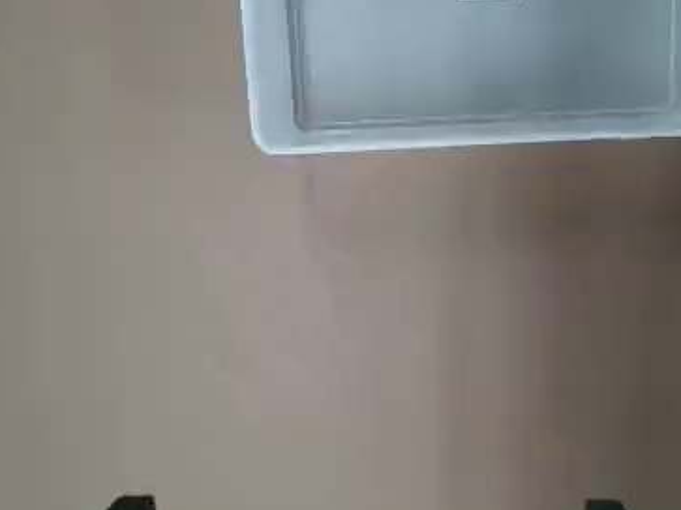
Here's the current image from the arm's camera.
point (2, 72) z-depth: 59.6 cm
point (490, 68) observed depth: 55.5 cm
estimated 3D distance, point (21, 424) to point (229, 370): 19.0 cm
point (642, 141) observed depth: 54.9 cm
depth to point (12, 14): 58.7 cm
